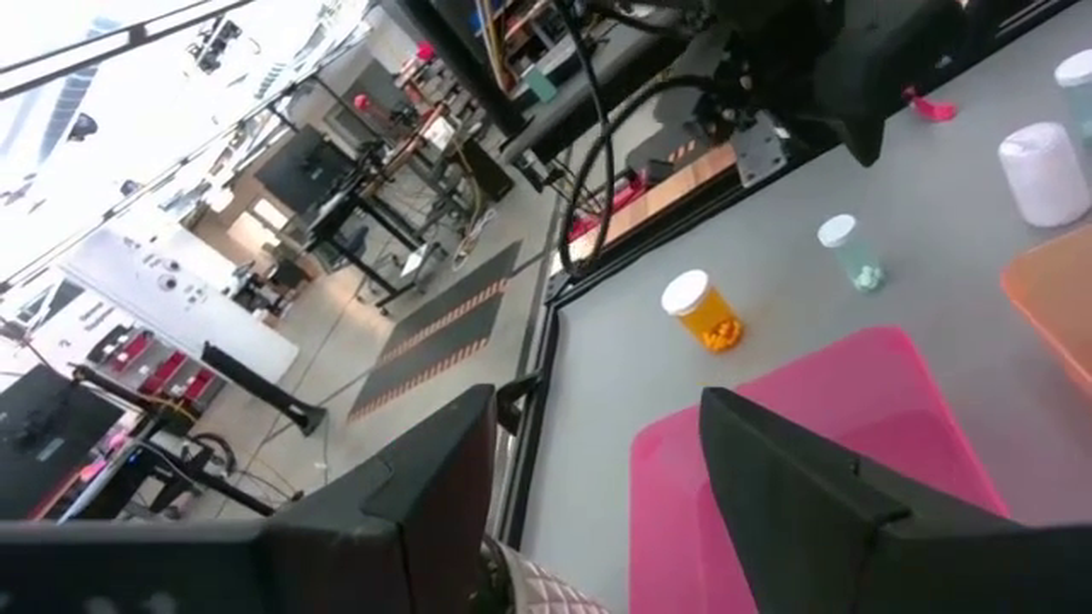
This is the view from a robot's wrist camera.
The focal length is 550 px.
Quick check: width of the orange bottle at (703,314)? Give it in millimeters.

approx. 40 mm

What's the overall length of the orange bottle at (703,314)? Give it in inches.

approx. 3.1 in

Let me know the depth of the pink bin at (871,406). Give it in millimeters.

approx. 341 mm

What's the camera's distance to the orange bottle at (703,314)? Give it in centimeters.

approx. 46.3 cm

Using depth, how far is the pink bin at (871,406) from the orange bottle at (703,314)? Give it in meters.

approx. 0.153 m

